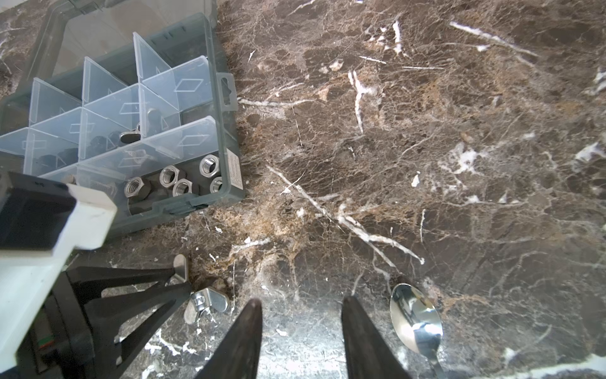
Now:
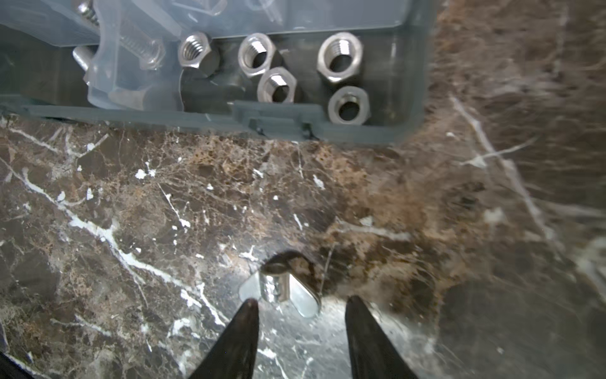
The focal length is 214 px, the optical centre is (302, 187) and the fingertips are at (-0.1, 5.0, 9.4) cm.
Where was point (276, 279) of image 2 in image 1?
[200, 293]
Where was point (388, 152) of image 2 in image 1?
[248, 200]
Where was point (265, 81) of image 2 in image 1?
[176, 188]
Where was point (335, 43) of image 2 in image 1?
[206, 160]
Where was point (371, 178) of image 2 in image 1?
[244, 217]
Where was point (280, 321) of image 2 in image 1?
[215, 328]
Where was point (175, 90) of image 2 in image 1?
[125, 209]
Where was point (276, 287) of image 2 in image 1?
[201, 299]
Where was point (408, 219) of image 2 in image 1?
[266, 230]
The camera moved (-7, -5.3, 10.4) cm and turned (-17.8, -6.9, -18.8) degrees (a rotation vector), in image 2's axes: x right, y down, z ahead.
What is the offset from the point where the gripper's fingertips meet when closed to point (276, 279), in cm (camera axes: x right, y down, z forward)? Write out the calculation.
Same point in image 1: (200, 293)
Lens distortion: small
Without the rotation = (200, 293) rotated by (17.8, 6.9, 18.8) degrees = (221, 188)
Shift in y = 188 − 279 = -91 px
Pixels from centre = 188 − 187 = 1 px
Depth = (focal length × move down − pixels from centre × move ahead) ÷ shift = (214 × (-5.3) − 1 × 10.4) ÷ (-91) = (-1134.2 − 10.4) ÷ (-91) = -1144.6 ÷ (-91) = 12.6 cm
Right of the camera ≈ -1.6 cm
Down from the camera ≈ 5.0 cm
From the fingertips = (right, down, depth) − fingertips = (-1.6, 5.0, 12.6) − (-0.1, 5.0, 9.4) = (-1.5, 0.0, 3.2) cm
Would closing now pinch that exact spot? no
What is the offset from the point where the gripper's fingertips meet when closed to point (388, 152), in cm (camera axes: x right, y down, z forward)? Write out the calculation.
Same point in image 1: (248, 200)
Lens distortion: small
Without the rotation = (248, 200) rotated by (17.8, 6.9, 18.8) degrees = (283, 119)
Shift in x = 283 − 388 = -105 px
Pixels from centre = 283 − 302 = -19 px
Depth = (focal length × move right − pixels from centre × move ahead) ÷ shift = (214 × (-7) − (-19) × 10.4) ÷ (-105) = (-1498 − (-197.6)) ÷ (-105) = -1300.4 ÷ (-105) = 12.4 cm
Right of the camera = (x − centre x) × depth ÷ focal length = (388 − 302) × 12.4 ÷ 214 = 5.0 cm
Down from the camera = (y − centre y) × depth ÷ focal length = (152 − 187) × 12.4 ÷ 214 = -2.0 cm
From the fingertips = (right, down, depth) − fingertips = (5.0, -2.0, 12.4) − (-0.1, 5.0, 9.4) = (5.1, -7.0, 3.0) cm
Would closing now pinch that exact spot? no
